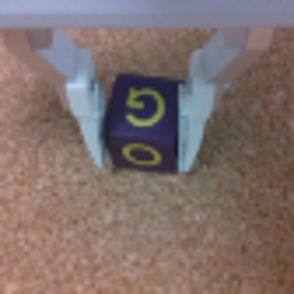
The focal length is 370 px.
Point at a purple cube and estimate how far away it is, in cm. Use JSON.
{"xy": [141, 120], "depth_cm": 17.5}
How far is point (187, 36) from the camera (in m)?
0.232
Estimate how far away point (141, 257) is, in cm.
17.6
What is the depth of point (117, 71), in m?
0.223
